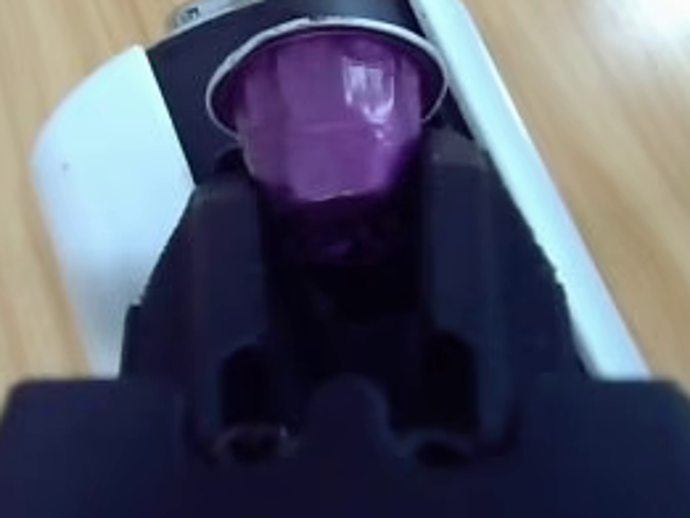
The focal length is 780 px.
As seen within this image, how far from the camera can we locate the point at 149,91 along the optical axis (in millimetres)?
130

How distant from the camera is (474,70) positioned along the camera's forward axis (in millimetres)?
150

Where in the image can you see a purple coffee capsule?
(326, 114)

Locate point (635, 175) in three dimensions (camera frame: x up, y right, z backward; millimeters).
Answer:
(43, 148, -399)

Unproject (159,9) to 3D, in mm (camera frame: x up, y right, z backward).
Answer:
(123, -91, -376)

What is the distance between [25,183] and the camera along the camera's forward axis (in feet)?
1.126

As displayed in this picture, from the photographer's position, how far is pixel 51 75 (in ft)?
1.175

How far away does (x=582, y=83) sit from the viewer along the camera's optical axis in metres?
0.407

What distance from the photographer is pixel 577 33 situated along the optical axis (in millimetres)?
416

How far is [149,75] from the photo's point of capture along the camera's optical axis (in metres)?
0.130

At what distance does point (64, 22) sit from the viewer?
36.6 cm
